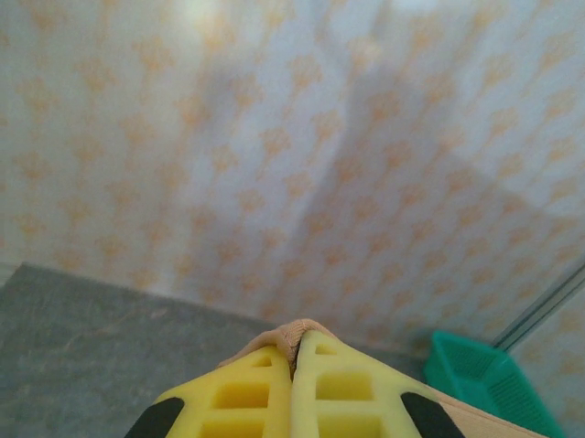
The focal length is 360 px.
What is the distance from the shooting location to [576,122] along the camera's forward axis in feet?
2.094

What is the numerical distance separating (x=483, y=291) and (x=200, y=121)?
2.440 ft

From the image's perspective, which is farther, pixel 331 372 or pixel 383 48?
pixel 383 48

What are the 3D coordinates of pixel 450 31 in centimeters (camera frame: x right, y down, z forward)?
(23.7, -28.1, 53.7)

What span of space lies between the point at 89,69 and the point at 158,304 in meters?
0.455

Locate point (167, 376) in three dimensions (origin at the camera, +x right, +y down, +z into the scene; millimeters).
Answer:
(-219, 277, 627)

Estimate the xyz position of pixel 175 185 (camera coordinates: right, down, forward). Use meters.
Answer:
(-0.207, -0.060, 0.632)

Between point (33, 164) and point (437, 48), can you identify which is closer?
point (437, 48)

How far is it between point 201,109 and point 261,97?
96 mm

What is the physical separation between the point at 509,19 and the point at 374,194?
0.335m

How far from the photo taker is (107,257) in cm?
69.9

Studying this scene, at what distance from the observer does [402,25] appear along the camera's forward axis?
52.6cm

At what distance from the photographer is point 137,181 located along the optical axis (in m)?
0.620

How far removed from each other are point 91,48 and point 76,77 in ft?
0.165

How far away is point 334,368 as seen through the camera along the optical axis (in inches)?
2.80

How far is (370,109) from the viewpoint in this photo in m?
0.591

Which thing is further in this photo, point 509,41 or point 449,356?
point 449,356

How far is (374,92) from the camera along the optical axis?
0.578 meters

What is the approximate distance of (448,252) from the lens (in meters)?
0.781

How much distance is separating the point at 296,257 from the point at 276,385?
680mm

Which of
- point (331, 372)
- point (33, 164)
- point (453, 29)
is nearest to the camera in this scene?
point (331, 372)

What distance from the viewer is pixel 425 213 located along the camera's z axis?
718mm

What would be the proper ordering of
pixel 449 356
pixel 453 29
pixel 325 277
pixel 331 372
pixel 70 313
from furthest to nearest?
pixel 449 356 > pixel 325 277 > pixel 70 313 > pixel 453 29 > pixel 331 372
